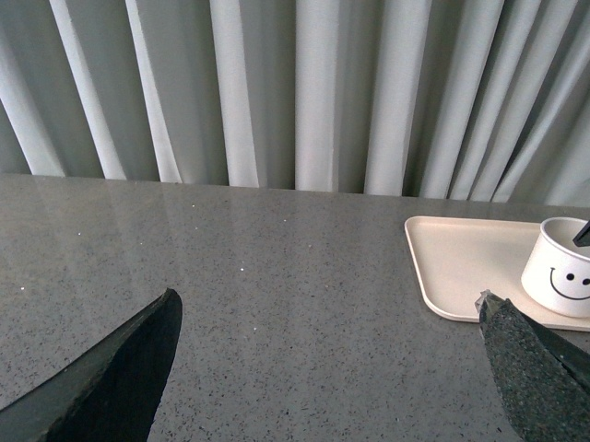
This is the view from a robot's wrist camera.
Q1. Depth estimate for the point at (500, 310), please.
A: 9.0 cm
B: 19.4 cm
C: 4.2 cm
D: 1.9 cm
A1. A

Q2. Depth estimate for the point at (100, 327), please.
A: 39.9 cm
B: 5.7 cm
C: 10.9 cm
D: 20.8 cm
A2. A

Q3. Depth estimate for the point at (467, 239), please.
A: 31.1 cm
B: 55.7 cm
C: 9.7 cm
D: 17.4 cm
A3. B

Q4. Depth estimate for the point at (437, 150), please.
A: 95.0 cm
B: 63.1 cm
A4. B

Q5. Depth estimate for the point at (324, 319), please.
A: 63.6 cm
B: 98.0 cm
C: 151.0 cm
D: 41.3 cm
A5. D

